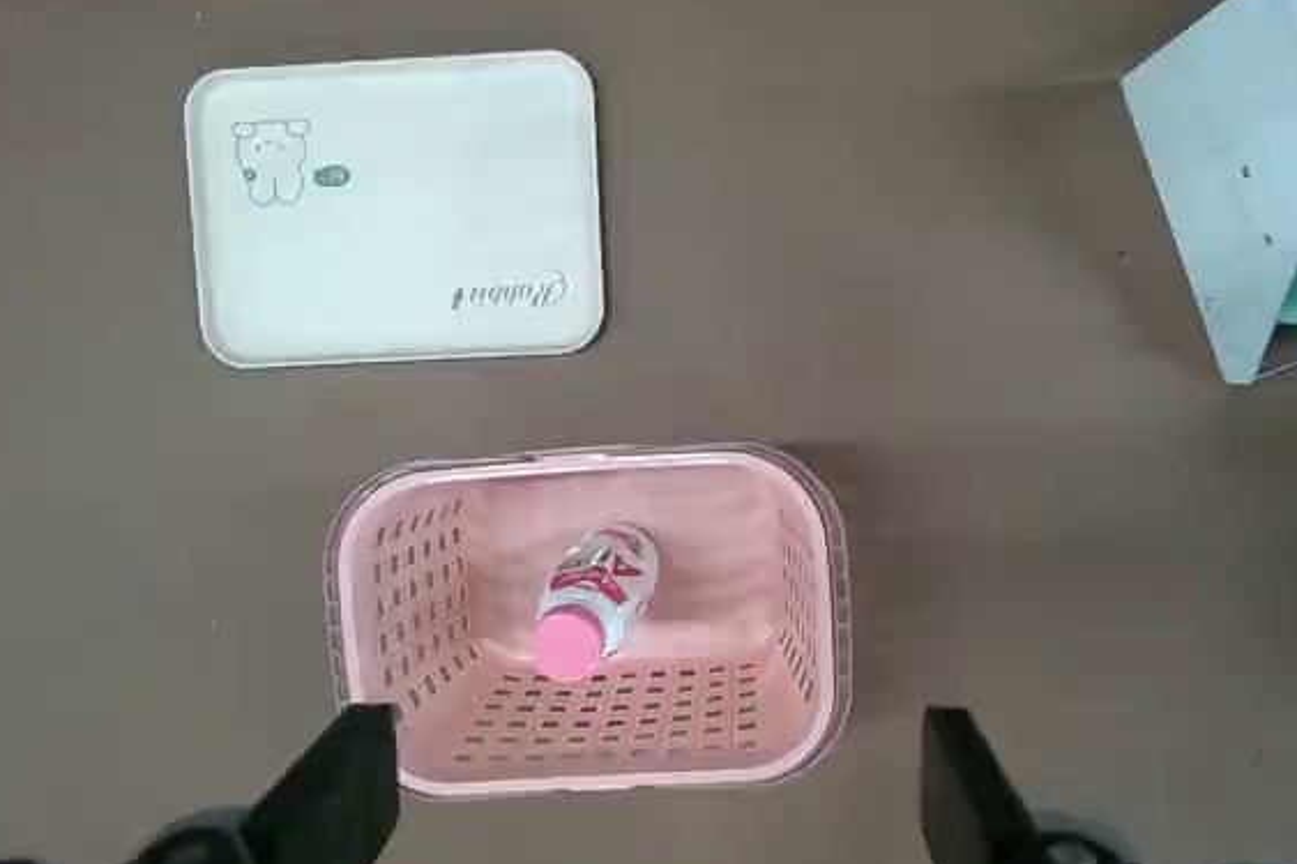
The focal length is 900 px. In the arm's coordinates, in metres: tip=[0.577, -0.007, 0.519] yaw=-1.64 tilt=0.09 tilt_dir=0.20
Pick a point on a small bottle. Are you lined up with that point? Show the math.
Small bottle: pixel (604, 579)
Spot straight below the gripper: (730, 467)
Offset right in the image ≈ -0.071 m
Offset up in the image ≈ -0.054 m
Image right, in the arm's axes = (cos(yaw), sin(yaw)) = (cos(-1.64), sin(-1.64)) = (-0.069, -0.998)
Image up, in the arm's axes = (-sin(yaw), cos(yaw)) = (0.998, -0.069)
Move = offset right * image right + offset up * image up = -0.071 * (-0.069, -0.998) + (-0.054) * (0.998, -0.069) = (-0.049, 0.075) m
New position = tip + move = (0.577, -0.007) + (-0.049, 0.075) = (0.528, 0.068) m
Length of the move = sqrt((-0.049)^2 + 0.075^2) = 0.090 m
Lined up (within 0.02 m)? 0.090 >= 0.02, so no
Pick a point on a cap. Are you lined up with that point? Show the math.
Cap: pixel (567, 634)
Spot straight below the gripper: (730, 467)
Offset right in the image ≈ -0.083 m
Offset up in the image ≈ -0.073 m
Image right, in the arm's axes = (cos(yaw), sin(yaw)) = (cos(-1.64), sin(-1.64)) = (-0.069, -0.998)
Image up, in the arm's axes = (-sin(yaw), cos(yaw)) = (0.998, -0.069)
Move = offset right * image right + offset up * image up = -0.083 * (-0.069, -0.998) + (-0.073) * (0.998, -0.069) = (-0.067, 0.088) m
New position = tip + move = (0.577, -0.007) + (-0.067, 0.088) = (0.510, 0.081) m
Length of the move = sqrt((-0.067)^2 + 0.088^2) = 0.111 m
Lined up (within 0.02 m)? 0.111 >= 0.02, so no
